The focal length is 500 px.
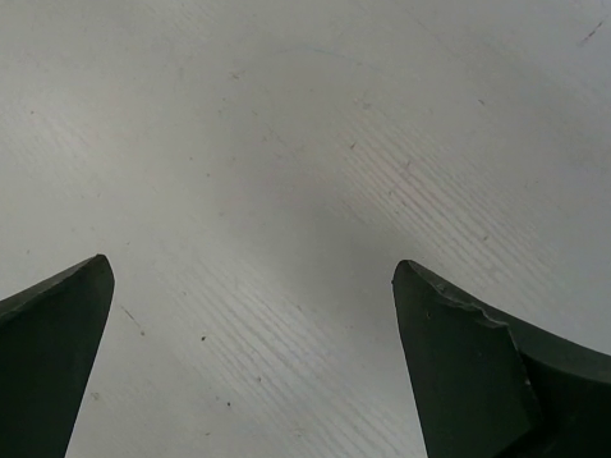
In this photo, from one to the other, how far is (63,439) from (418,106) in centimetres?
21.9

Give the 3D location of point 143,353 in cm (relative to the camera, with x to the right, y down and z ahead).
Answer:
(-9.3, 7.2, 28.3)

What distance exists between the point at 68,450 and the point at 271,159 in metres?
0.210

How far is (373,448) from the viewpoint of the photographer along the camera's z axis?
0.863 feet

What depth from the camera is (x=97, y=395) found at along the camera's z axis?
287 millimetres

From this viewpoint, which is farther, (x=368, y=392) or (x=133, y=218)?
(x=133, y=218)

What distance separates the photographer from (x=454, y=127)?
26.0 centimetres

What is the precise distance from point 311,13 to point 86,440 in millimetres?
277

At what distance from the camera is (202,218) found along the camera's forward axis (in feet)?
0.917

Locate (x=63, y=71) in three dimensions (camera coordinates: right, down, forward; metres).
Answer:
(-0.149, -0.097, 0.295)

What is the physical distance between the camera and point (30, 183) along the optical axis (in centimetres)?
29.7

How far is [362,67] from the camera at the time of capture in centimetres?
26.8

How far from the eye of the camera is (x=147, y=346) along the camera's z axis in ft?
0.929

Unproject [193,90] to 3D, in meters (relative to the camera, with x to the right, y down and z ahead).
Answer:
(-0.064, -0.080, 0.282)

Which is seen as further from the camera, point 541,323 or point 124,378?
point 124,378

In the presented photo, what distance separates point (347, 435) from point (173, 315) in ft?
0.375

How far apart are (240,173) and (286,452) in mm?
153

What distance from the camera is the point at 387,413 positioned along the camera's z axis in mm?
262

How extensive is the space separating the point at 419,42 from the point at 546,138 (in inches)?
3.15

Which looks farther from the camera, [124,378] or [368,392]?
[124,378]

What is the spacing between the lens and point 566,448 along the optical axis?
0.067 metres
